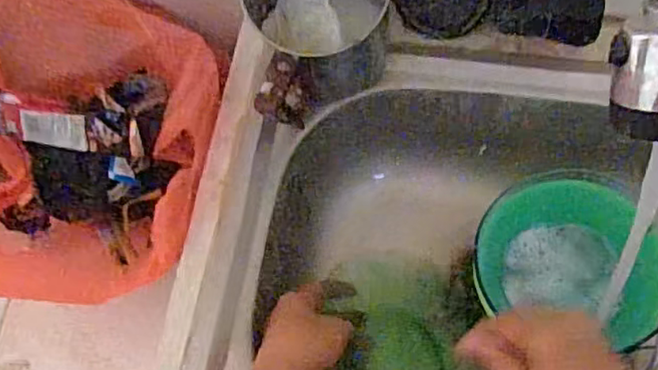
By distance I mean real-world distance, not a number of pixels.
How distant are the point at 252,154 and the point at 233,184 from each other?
0.031m

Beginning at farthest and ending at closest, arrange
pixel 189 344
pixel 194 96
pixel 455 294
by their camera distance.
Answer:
pixel 455 294 → pixel 194 96 → pixel 189 344

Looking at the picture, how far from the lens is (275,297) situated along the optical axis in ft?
1.637

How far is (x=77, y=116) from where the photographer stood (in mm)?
544

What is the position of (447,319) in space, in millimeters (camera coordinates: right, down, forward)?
(117, 131, 582)

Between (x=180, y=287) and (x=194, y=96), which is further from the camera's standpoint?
(x=194, y=96)

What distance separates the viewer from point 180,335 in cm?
46.8

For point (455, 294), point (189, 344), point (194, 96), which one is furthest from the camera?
point (455, 294)

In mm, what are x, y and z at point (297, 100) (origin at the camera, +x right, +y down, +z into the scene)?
(-23, -69, 537)

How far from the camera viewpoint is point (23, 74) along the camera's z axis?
561 mm

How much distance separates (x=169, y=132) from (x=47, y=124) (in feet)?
0.305

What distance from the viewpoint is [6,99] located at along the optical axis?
520 millimetres

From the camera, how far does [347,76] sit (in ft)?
1.791

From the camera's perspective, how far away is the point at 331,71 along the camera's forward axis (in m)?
0.539

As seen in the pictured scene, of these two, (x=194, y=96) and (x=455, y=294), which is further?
(x=455, y=294)

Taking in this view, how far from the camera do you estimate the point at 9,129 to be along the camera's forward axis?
0.520 m

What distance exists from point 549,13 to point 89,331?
0.501 meters

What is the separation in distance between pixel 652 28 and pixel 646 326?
1.130 feet

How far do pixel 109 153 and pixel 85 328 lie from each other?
0.585ft

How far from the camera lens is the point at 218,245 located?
502 mm

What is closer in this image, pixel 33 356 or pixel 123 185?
pixel 123 185

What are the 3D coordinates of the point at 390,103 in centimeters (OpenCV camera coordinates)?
(5.9, -7.2, 56.9)

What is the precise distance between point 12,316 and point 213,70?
31.8 centimetres
